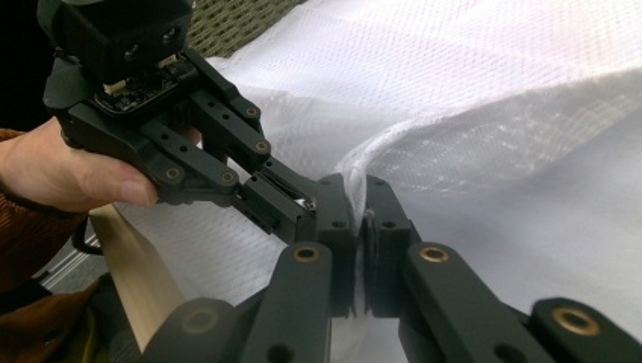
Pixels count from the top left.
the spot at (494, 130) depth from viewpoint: 14.3cm
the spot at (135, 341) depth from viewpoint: 26.7cm
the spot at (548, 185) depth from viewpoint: 16.9cm
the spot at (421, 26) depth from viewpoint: 29.8cm
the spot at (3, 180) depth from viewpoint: 19.2cm
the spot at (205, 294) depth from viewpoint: 19.6cm
